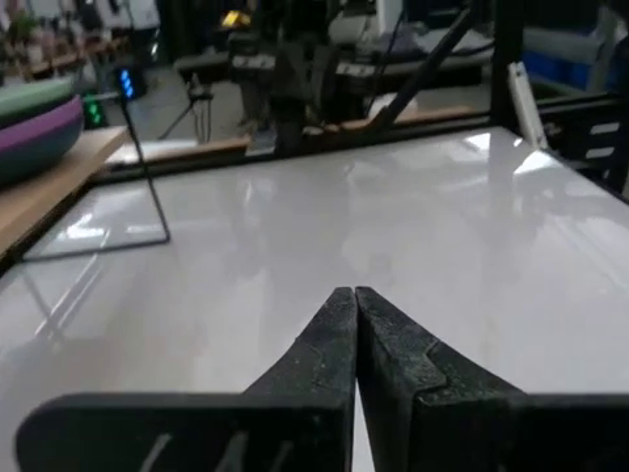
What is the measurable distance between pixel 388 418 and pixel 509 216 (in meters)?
0.442

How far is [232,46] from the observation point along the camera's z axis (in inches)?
19.43

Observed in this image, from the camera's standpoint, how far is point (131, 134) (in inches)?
18.77

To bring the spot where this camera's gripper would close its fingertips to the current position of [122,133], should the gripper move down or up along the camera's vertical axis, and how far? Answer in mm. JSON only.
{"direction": "up", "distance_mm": 129}

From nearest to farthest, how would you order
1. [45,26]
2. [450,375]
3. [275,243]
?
[450,375], [275,243], [45,26]

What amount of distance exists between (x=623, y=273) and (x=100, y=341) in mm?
463

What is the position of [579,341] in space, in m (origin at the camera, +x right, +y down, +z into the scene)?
(0.193, 0.077, 0.304)

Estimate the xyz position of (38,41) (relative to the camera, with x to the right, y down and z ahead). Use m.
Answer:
(-2.389, -1.686, 3.666)

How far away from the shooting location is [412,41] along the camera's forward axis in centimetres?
104.5

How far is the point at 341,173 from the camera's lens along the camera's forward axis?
63.7cm

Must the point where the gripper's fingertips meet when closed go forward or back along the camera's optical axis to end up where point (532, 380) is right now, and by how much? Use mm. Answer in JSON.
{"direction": "forward", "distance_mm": 172}

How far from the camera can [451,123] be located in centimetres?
73.5

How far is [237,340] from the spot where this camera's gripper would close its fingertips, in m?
0.269

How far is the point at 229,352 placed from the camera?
347 millimetres

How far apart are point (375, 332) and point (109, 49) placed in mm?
4727

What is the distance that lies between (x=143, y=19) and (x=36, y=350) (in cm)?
446.4

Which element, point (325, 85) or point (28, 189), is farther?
point (325, 85)

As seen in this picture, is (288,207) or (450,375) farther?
(288,207)

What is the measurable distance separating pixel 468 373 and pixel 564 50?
2826 millimetres

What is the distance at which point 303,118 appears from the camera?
730 mm

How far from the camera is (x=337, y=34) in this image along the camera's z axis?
51.1cm

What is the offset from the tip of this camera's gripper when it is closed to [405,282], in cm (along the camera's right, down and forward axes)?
(7.3, 2.3, 28.2)

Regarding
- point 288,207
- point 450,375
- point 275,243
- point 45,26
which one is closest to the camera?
point 450,375

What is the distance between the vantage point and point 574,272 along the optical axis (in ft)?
1.211

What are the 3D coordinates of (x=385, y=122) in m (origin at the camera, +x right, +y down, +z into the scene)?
(0.122, -0.193, 0.724)

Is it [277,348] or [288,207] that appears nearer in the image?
[277,348]

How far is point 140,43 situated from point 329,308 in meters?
4.783
